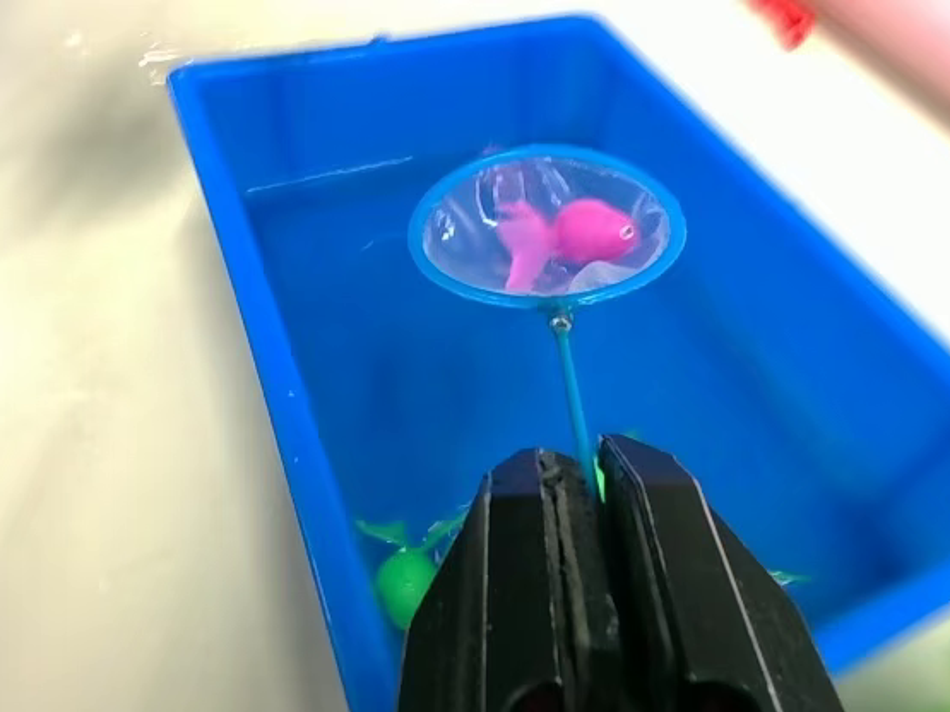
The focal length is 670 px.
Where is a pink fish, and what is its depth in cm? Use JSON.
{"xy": [570, 233], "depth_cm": 18.6}
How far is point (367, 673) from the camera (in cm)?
13.4
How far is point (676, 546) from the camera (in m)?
0.065
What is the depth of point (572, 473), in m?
0.081
